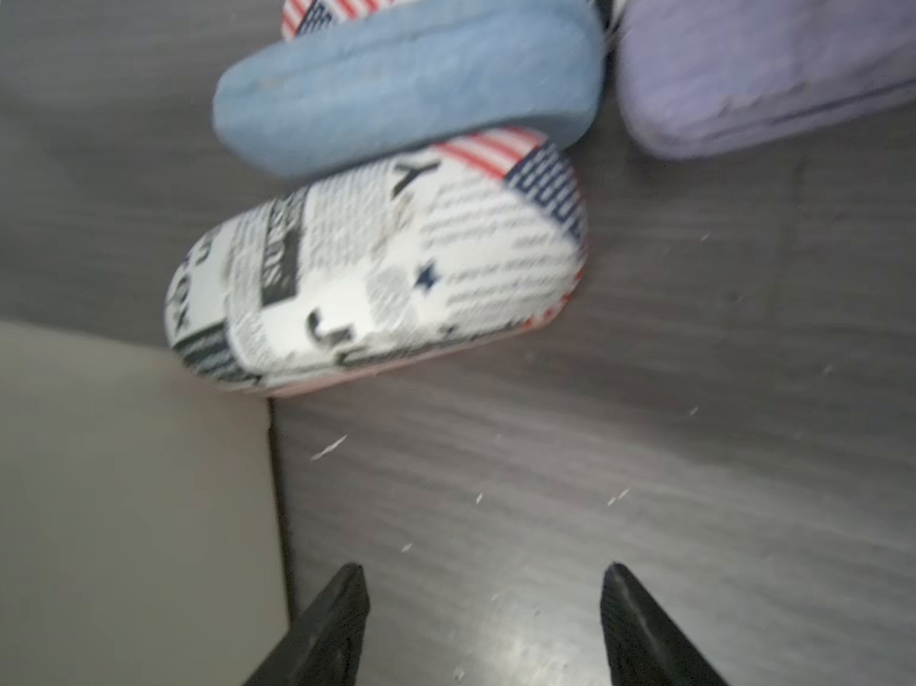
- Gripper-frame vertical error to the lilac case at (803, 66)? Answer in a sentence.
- The up/down offset of the lilac case at (803, 66) from the tool axis, in gripper coordinates, is 11 centimeters up.
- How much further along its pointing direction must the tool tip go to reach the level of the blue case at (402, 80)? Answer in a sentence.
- Depth-wise, along the approach, the blue case at (402, 80) lies in front of the fingers by 9 centimeters.
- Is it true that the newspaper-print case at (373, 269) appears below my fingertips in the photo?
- No.
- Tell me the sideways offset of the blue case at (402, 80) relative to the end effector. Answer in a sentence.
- I need to move sideways to line up with the blue case at (402, 80), and the move is 3 centimeters to the left.
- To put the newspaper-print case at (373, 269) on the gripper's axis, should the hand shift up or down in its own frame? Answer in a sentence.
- In the gripper's frame, the vertical direction toward the newspaper-print case at (373, 269) is up.
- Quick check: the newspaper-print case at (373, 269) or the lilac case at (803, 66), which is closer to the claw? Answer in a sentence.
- Between the newspaper-print case at (373, 269) and the lilac case at (803, 66), my fingertips are closest to the newspaper-print case.
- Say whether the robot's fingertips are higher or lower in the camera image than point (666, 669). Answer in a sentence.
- In the camera image, the robot's fingertips appear higher than point (666, 669).
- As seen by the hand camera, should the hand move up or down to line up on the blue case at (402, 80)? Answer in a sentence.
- To face the blue case at (402, 80) head-on, the arm should shift in its camera frame up.
